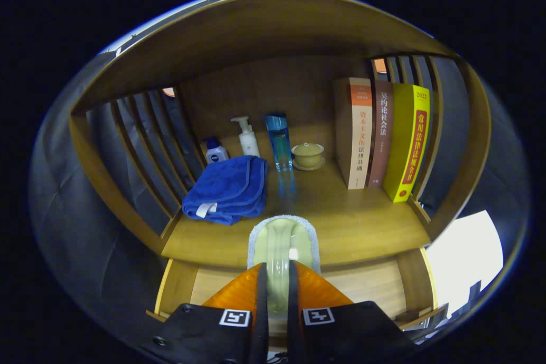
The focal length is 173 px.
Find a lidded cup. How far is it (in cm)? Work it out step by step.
Position in the image: (308, 155)
Edge pixels: (293, 157), (322, 155)
Apparent size = √((322 - 293)² + (157 - 155)²) = 29 px
Real size ≈ 7.5 cm
Distance = focal length · real size / apparent size = 173 · 7.5 / 29 = 44.7 cm
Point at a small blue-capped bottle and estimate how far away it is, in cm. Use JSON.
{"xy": [216, 152], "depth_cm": 46.8}
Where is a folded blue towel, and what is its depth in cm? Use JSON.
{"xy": [229, 189], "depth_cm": 34.6}
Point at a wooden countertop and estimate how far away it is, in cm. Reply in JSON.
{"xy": [355, 224], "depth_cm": 29.7}
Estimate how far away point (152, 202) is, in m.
0.320
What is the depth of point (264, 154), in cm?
50.8
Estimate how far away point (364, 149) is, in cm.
30.1
